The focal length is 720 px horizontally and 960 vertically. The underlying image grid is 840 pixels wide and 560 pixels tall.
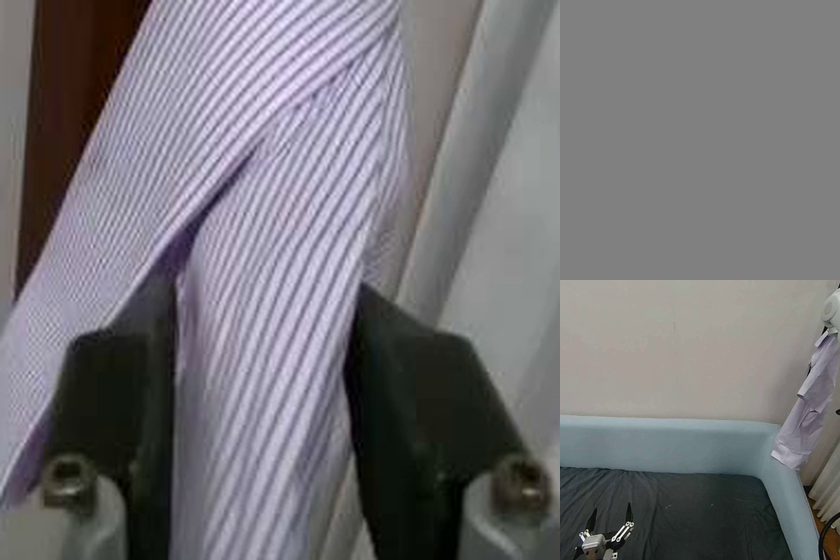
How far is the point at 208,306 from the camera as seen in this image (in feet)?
0.43

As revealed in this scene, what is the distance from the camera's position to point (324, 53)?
0.447 feet

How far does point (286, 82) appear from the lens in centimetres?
13.5

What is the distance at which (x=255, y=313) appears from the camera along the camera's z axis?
0.417ft

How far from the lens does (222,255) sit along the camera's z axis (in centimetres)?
13.3

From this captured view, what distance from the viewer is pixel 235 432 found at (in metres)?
0.12

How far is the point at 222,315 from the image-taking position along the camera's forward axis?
129mm

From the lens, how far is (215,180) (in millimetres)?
134

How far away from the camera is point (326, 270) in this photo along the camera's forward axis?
5.10 inches
